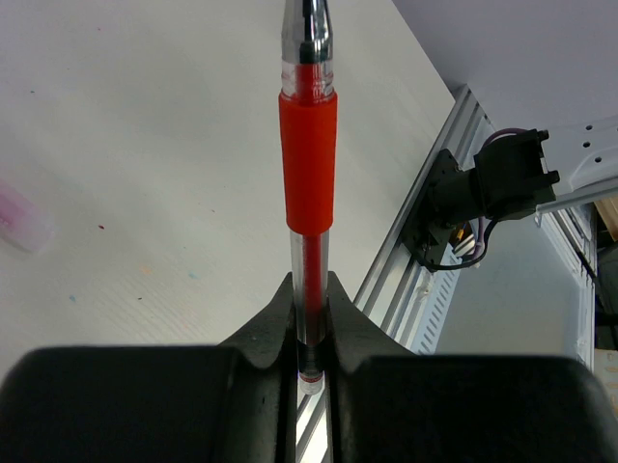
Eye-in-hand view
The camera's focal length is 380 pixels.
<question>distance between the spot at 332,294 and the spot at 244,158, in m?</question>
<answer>about 0.245 metres</answer>
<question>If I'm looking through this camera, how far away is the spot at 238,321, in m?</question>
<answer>about 0.297 metres</answer>
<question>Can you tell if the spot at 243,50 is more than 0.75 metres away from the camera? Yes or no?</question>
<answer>no</answer>
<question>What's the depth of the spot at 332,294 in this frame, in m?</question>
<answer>about 0.118 metres</answer>
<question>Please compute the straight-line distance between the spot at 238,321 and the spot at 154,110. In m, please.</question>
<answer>about 0.178 metres</answer>
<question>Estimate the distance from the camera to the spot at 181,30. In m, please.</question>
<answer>about 0.326 metres</answer>
